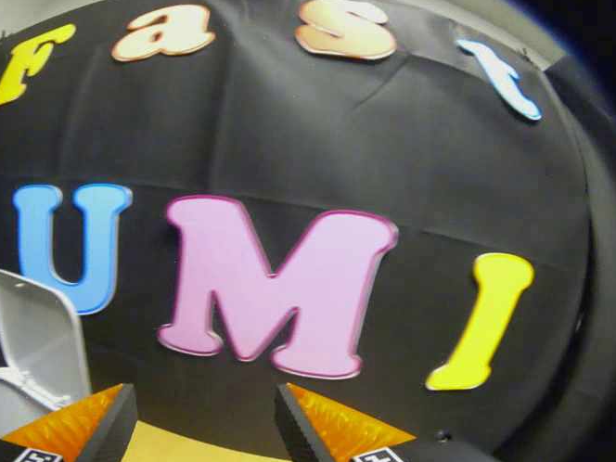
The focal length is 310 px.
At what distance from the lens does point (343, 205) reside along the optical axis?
1.492ft

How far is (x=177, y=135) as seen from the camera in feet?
1.45

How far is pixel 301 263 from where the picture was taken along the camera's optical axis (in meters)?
0.45

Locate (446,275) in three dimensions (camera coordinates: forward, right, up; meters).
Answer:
(0.468, 0.248, -0.075)

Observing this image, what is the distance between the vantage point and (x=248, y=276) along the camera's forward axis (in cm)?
44.4

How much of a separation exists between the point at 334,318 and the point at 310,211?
19.3 cm

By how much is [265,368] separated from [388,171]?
1.391ft

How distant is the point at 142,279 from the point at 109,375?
28.4cm

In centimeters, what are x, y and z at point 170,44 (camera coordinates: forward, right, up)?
(45.2, -22.6, 45.7)

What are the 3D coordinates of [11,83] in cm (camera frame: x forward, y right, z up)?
(36.5, -65.9, 48.4)

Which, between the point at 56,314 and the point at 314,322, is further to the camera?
the point at 314,322

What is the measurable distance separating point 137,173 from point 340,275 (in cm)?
38.8

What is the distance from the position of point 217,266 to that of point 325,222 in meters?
0.18

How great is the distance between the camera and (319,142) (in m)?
0.46

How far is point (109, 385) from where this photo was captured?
0.45m

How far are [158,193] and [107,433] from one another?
17.48 inches

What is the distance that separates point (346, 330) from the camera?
1.501 ft

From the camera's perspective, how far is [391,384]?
47.1 centimetres

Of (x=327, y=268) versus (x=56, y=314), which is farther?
(x=327, y=268)

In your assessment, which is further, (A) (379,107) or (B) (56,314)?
(A) (379,107)

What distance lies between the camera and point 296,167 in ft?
1.48
